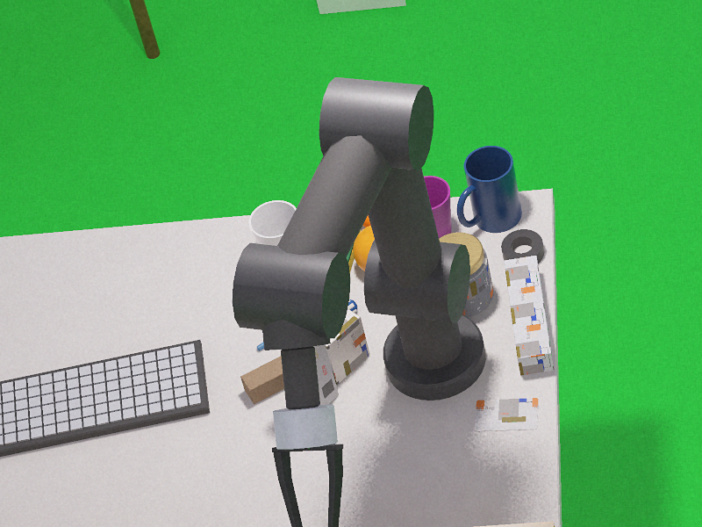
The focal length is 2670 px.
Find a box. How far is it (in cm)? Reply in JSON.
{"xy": [347, 347], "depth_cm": 372.8}
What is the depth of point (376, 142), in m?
3.323
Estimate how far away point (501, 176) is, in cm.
381.3
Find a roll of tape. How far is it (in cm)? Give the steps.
Pixel: (522, 240)
Opposite edges: (502, 243), (543, 247)
Size in pixels = √((543 - 502)² + (247 - 243)²) = 41 px
Physical size ≈ 6.0 cm
Distance = focal length · physical size / size in pixels = 2670 · 6.0 / 41 = 390.7 cm
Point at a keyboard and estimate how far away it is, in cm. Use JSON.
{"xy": [103, 398], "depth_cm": 378.6}
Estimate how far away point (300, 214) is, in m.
3.316
